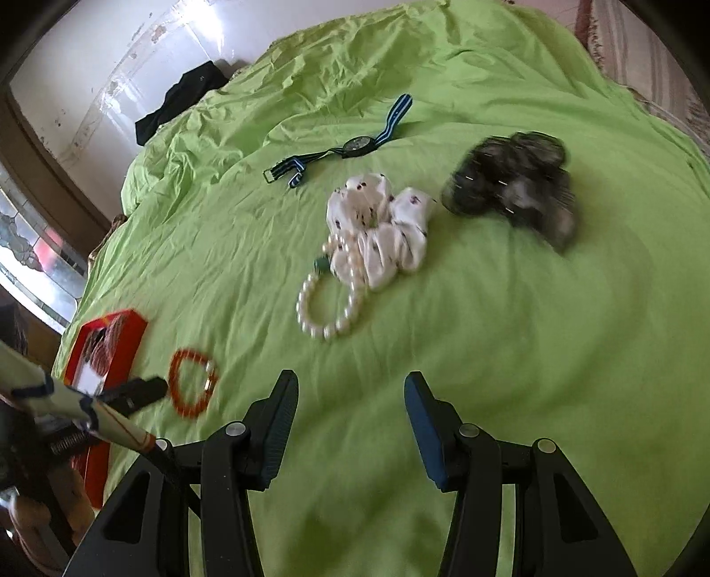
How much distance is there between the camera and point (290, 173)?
12.68 inches

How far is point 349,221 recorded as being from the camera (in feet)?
0.61

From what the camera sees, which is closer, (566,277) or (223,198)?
(566,277)

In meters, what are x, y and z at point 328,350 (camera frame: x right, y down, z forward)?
(-0.013, 0.027, 0.165)

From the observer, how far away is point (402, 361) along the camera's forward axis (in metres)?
0.14

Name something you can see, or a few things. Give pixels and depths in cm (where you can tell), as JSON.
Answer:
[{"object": "pearl bracelet", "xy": [328, 306]}, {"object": "white spotted scrunchie", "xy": [381, 226], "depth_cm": 17.0}]

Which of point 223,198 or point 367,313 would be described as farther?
point 223,198

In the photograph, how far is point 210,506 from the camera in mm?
45

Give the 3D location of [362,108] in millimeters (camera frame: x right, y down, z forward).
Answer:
(18, -292, 326)

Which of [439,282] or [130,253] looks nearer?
[439,282]

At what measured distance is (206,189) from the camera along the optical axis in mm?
443

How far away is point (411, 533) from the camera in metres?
0.09

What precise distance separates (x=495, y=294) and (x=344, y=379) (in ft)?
0.32

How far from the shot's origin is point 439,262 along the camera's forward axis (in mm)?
165

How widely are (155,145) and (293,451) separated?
735mm

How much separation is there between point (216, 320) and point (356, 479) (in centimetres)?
17.4

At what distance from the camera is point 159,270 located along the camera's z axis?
0.34m

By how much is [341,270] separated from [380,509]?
0.15 metres
